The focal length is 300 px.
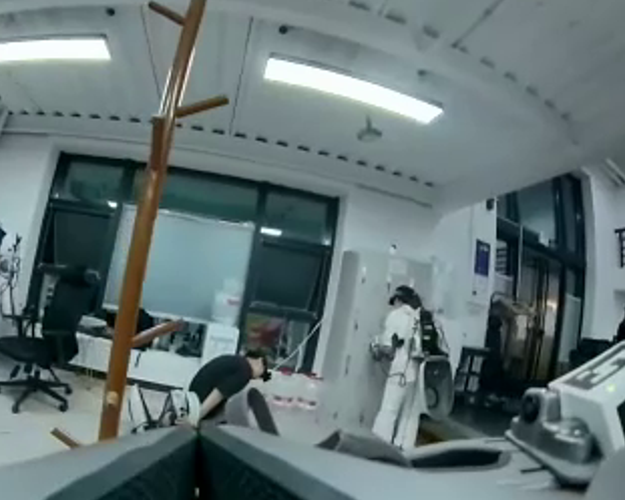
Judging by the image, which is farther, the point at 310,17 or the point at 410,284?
the point at 410,284

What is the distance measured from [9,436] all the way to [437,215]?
4473mm

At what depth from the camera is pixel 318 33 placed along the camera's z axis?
1.758m

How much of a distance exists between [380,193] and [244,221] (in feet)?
5.152

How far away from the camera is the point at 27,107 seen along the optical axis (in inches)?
81.54

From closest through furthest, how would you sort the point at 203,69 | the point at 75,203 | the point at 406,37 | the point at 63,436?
the point at 63,436 → the point at 406,37 → the point at 203,69 → the point at 75,203

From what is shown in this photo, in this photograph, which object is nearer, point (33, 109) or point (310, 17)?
point (310, 17)

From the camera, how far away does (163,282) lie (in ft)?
9.505

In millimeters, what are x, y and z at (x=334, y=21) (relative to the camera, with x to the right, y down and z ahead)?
(197, -1187, 1483)

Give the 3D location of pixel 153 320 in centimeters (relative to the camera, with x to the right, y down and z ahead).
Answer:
(-160.2, 73.4, 277.4)

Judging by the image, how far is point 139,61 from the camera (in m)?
1.839

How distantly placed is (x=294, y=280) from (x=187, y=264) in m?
1.190

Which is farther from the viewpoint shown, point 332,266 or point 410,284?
point 332,266

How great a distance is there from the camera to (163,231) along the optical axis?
2.974m

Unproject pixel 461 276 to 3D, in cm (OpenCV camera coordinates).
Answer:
(183.0, 28.9, 386.6)

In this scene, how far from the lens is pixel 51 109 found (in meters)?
2.195

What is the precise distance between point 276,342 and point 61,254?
8.577ft

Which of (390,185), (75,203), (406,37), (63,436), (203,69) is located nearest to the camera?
(63,436)

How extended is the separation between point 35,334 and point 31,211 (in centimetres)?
130.5

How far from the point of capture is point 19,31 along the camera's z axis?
3.996ft

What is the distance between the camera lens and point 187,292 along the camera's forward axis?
9.769 ft

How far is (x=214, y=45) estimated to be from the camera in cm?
180.1

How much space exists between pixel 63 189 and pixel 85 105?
103.7cm
